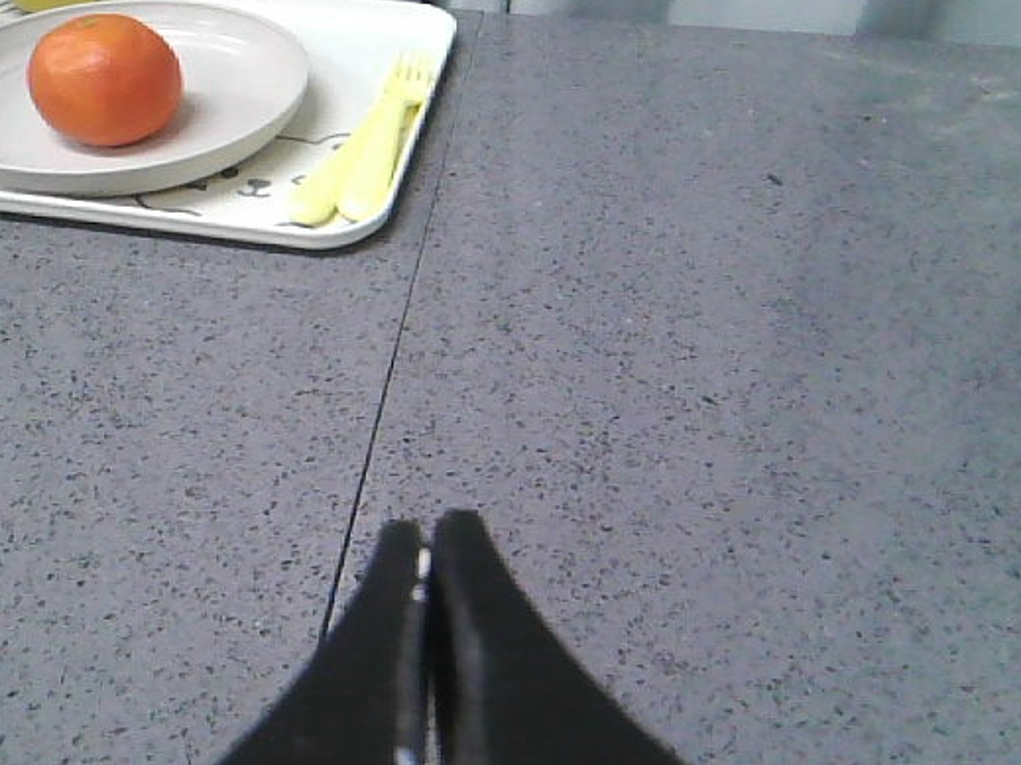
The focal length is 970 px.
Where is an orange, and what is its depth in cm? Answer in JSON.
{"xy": [105, 73], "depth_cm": 46.0}
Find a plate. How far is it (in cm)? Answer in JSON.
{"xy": [244, 67], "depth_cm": 57.5}
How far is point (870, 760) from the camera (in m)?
0.265
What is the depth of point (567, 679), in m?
0.078
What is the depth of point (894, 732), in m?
0.271
